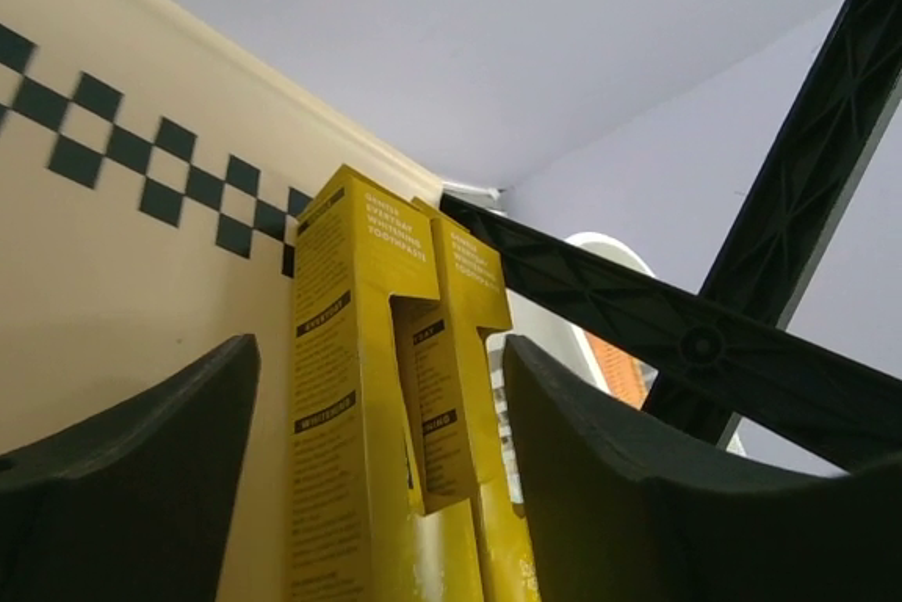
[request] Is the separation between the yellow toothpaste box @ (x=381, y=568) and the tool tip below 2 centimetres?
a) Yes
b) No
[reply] b)
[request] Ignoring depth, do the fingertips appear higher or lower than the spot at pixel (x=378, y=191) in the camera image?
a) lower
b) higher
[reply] a)
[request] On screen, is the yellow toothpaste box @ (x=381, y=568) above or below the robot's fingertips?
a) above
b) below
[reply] b)
